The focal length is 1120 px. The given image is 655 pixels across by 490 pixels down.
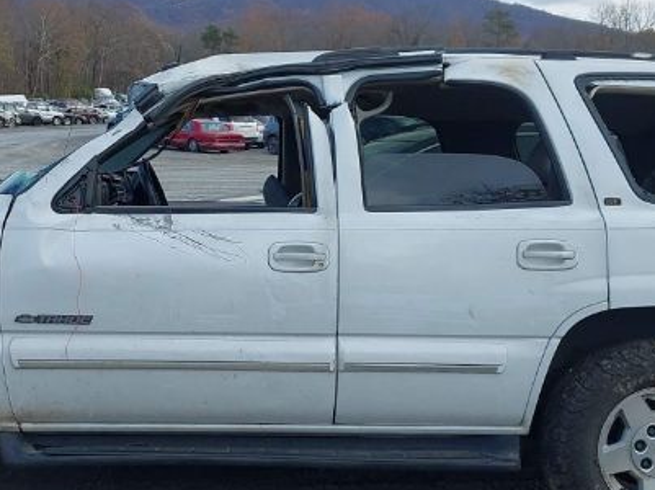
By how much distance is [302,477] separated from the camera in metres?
5.32

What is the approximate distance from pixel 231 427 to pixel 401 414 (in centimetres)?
67

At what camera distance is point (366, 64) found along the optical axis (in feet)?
14.9

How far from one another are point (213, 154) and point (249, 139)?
8147 millimetres

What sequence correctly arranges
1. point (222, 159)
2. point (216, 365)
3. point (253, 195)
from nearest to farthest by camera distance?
1. point (216, 365)
2. point (253, 195)
3. point (222, 159)

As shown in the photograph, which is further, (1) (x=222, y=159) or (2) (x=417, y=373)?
(1) (x=222, y=159)

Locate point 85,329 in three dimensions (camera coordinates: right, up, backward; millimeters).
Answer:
(-934, -325, -4273)

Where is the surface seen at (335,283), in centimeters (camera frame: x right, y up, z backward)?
(3, -15, -429)

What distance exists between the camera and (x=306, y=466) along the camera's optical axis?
14.4ft

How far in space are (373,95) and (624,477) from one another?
1.85 m

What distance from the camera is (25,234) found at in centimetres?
428

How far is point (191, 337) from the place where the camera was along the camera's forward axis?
428 centimetres

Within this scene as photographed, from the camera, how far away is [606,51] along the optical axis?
4840 millimetres

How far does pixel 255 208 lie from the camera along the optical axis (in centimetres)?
438

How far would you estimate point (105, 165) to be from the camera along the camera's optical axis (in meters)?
4.49

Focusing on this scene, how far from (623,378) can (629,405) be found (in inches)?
5.2

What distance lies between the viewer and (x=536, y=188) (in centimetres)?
454

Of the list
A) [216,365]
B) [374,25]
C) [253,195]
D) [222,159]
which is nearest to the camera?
[216,365]

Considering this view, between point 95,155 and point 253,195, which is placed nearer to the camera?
point 95,155

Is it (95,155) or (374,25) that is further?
(374,25)

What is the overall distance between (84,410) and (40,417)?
18 cm

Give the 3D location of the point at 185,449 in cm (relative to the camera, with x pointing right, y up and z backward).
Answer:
(-56, -81, -438)

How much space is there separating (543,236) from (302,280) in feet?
3.11
